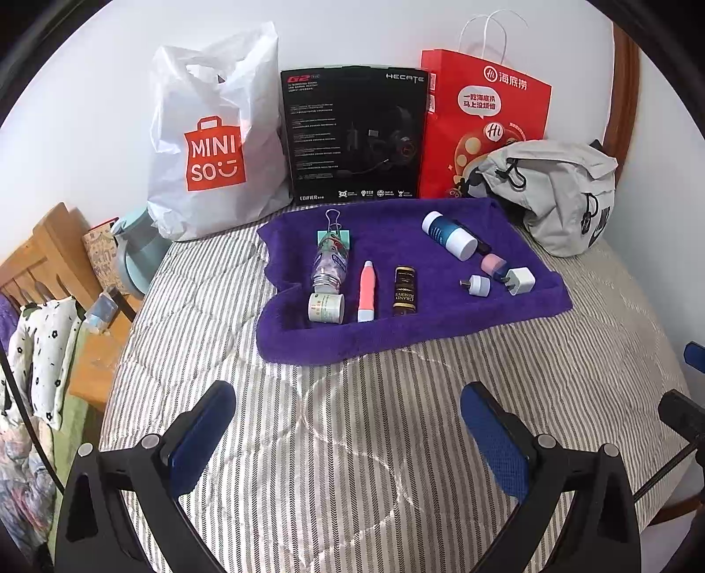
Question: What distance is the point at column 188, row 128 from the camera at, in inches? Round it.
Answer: Estimated at 10in.

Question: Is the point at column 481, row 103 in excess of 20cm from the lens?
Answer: Yes

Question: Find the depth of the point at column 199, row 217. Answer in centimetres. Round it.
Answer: The depth is 35cm.

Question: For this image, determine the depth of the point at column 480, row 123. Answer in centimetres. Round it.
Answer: 31cm.

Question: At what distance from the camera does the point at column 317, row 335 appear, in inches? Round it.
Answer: Maybe 9in.

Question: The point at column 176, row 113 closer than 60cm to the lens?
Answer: Yes

